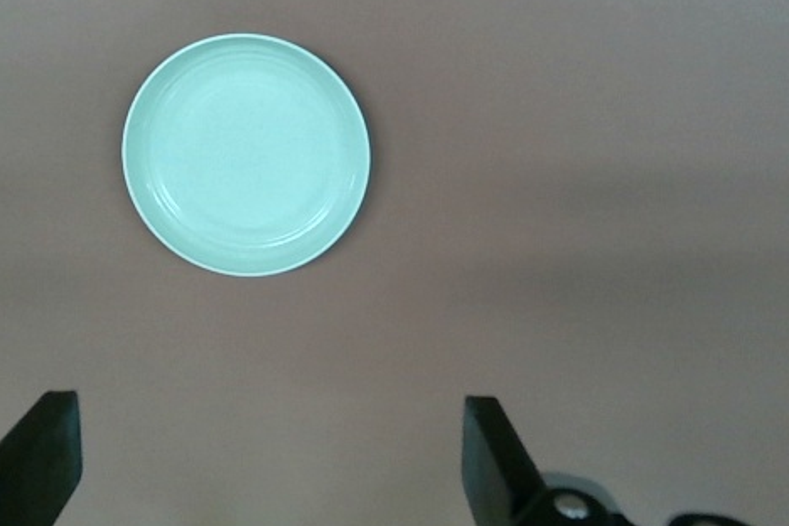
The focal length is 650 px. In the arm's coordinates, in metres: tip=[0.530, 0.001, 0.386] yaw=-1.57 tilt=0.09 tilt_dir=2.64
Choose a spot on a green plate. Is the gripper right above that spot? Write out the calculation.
Green plate: pixel (243, 135)
Where the gripper would land: (322, 156)
Error right in the picture ≈ -0.065 m
Error up in the picture ≈ 0.018 m
Picture right, in the arm's axes = (cos(yaw), sin(yaw)) = (cos(-1.57), sin(-1.57)) = (0.001, -1.000)
Picture up, in the arm's axes = (-sin(yaw), cos(yaw)) = (1.000, 0.001)
Move = error right × picture right + error up × picture up = -0.065 × (0.001, -1.000) + 0.018 × (1.000, 0.001) = (0.018, 0.065) m
Target = tip + move = (0.530, 0.001) + (0.018, 0.065) = (0.548, 0.066) m
Distance to move = √(0.018² + 0.065²) = 0.067 m
Lined up (within 0.02 m)? 0.067 ≥ 0.02, so no
